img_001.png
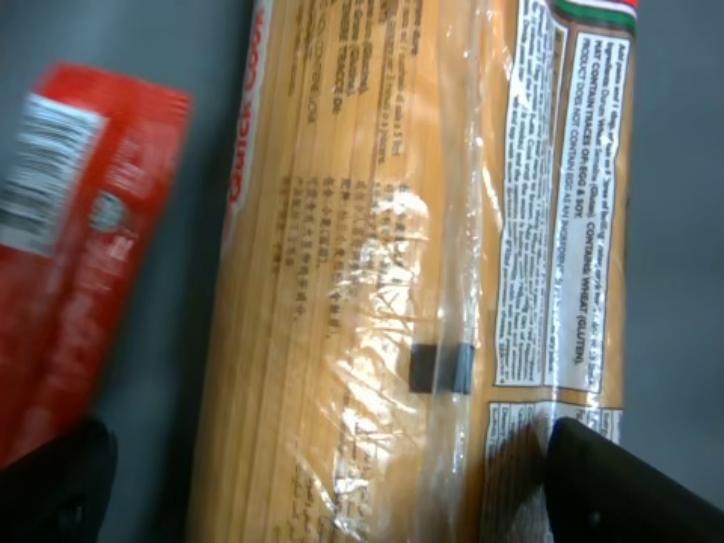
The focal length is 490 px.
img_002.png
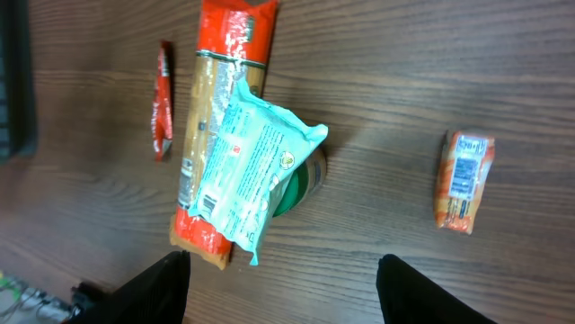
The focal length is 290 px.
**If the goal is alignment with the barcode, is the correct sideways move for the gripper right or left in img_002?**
right

